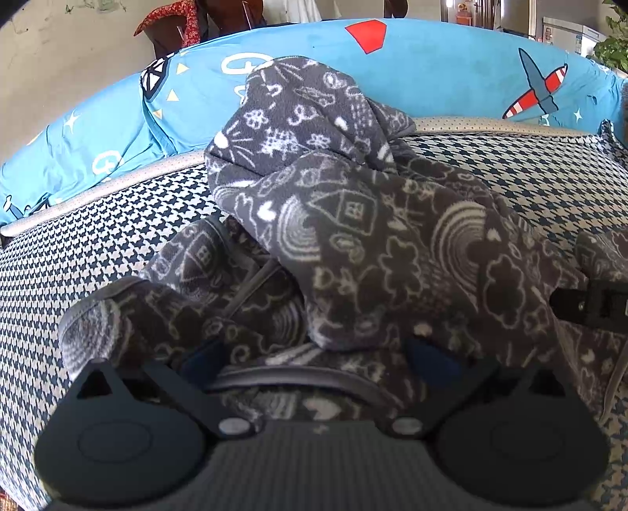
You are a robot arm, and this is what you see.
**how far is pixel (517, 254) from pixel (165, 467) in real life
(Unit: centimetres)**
approximately 19.6 cm

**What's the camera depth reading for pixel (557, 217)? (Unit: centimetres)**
approximately 23.6 cm

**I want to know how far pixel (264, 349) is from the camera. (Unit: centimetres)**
approximately 15.3 cm

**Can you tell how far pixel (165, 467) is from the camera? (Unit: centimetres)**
approximately 4.2 cm

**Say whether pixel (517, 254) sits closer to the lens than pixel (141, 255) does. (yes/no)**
yes

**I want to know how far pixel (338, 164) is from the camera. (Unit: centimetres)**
approximately 17.5 cm

